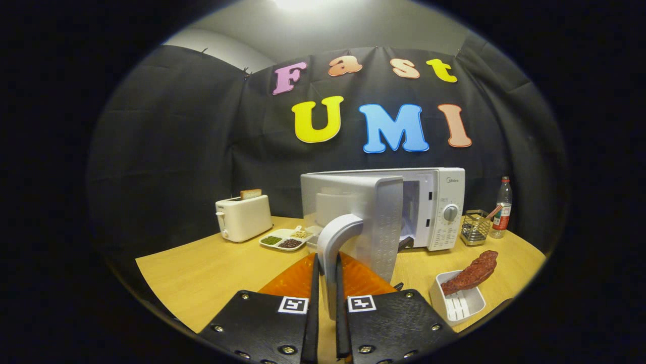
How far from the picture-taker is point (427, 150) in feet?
2.24

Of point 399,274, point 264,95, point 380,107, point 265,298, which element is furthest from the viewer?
point 264,95

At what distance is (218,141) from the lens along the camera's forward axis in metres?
0.87

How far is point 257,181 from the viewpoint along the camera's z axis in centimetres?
96.0

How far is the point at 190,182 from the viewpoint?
2.329ft

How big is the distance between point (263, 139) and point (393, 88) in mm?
851

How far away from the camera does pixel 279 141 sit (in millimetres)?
908

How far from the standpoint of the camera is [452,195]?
29.0 cm

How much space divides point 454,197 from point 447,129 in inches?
24.02

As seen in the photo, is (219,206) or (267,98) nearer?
(219,206)

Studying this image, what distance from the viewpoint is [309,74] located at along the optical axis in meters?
0.85

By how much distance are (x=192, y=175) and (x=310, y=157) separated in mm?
720

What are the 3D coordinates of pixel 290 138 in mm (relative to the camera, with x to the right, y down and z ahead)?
(-216, -330, 890)

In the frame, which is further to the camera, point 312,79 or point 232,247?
point 312,79

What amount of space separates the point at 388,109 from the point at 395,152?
0.27 metres

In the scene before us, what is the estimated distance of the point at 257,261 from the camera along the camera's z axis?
0.39 m

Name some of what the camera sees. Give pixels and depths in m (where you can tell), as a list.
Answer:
- white tray (462, 303)
- door handle (335, 242): 0.122 m

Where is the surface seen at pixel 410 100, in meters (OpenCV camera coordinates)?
(0.437, -0.538, 0.688)
